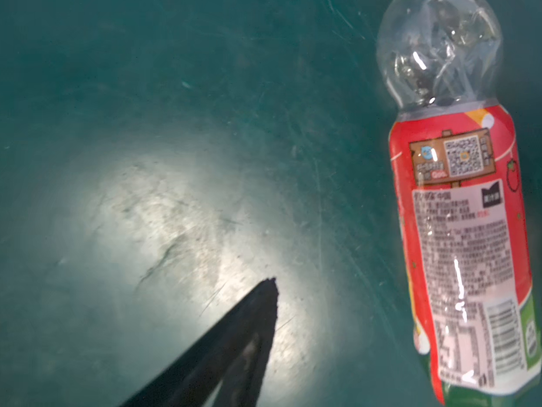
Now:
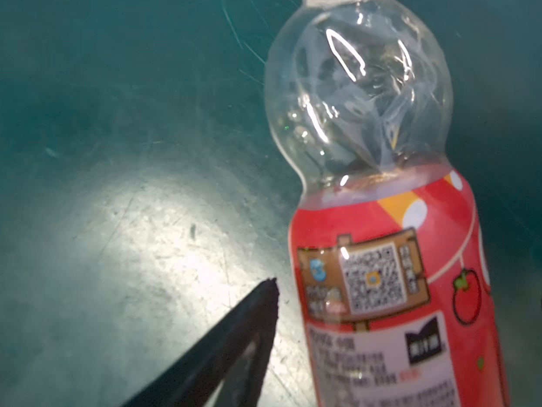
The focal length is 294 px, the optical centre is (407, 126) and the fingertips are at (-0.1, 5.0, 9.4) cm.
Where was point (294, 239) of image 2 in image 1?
[400, 139]
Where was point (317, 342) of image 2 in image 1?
[421, 199]
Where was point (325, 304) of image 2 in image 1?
[431, 173]
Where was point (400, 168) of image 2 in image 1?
[475, 95]
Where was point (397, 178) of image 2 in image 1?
[473, 101]
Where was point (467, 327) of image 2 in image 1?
[513, 193]
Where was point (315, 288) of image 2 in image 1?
[424, 164]
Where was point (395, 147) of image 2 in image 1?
[472, 82]
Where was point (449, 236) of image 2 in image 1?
[506, 137]
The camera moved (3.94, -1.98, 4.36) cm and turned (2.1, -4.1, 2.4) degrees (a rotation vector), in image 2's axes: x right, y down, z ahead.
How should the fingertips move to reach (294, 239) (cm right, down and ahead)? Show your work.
In image 1: (400, 139)
Lens distortion: small
Corrected for the turn = (400, 139) rotated by (-2.1, 4.1, -2.4) degrees = (422, 150)
Disparity in x = 422 - 294 = 128 px
Pixels from centre = 422 - 407 = 15 px
Depth = (focal length * move right - pixels from centre * move ahead) / disparity = (294 * 3.94 - 15 * 4.36) / 128 = (1158.36 - 65.4) / 128 = 1092.96 / 128 = 8.5 cm
Right of the camera ≈ -3.3 cm
Down from the camera ≈ 3.1 cm
From the fingertips = (right, down, depth) - fingertips = (-3.3, 3.1, 8.5) - (-0.1, 5.0, 9.4) = (-3.2, -1.9, -0.9) cm
If I closed now, would that point be between the fingertips? no
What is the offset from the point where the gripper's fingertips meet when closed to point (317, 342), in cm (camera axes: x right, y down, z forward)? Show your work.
In image 1: (421, 199)
Lens distortion: small
Corrected for the turn = (421, 199) rotated by (-2.1, 4.1, -2.4) degrees = (446, 210)
Disparity in y = 210 - 342 = -132 px
Pixels from centre = 210 - 126 = 84 px
Depth = (focal length * move down - pixels from centre * move ahead) / disparity = (294 * (-1.98) - 84 * 4.36) / (-132) = (-582.12 - 366.24) / (-132) = -948.36 / (-132) = 7.2 cm
Right of the camera ≈ -2.2 cm
Down from the camera ≈ 5.0 cm
From the fingertips = (right, down, depth) - fingertips = (-2.2, 5.0, 7.2) - (-0.1, 5.0, 9.4) = (-2.1, 0.0, -2.2) cm
If I closed now, would that point be between the fingertips? maybe
